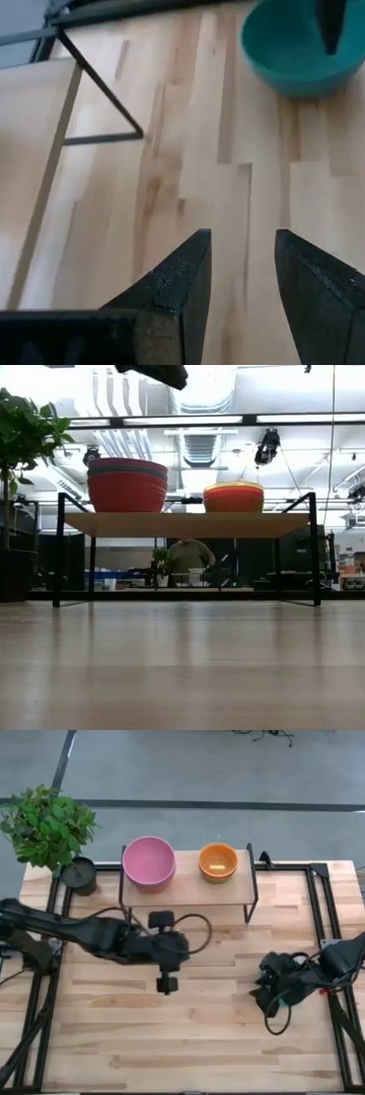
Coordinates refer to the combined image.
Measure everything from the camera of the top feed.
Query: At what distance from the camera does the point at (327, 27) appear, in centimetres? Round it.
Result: 26 cm
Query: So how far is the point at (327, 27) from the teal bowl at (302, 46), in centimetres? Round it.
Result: 17 cm
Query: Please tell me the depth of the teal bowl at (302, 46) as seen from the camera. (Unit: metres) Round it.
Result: 0.42 m
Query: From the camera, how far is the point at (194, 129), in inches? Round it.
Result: 17 in
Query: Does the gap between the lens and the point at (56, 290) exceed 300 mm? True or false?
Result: True
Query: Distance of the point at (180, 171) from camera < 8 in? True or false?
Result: False
